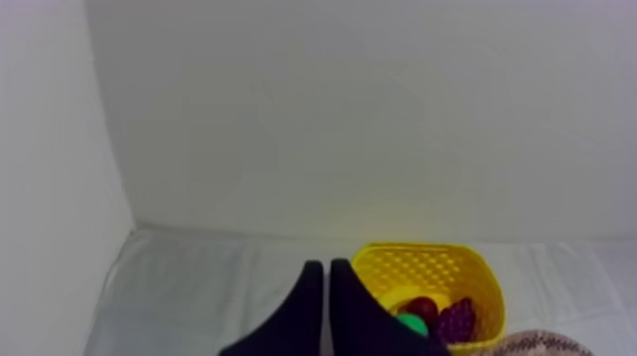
farther of point (631, 181) and point (498, 301): point (631, 181)
depth to point (279, 48): 51 centimeters
farther from camera (point (469, 321) vs point (217, 238)): point (217, 238)
Distance (point (571, 165), point (631, 181)): 23 centimeters
point (333, 226) range from camera: 70 centimeters
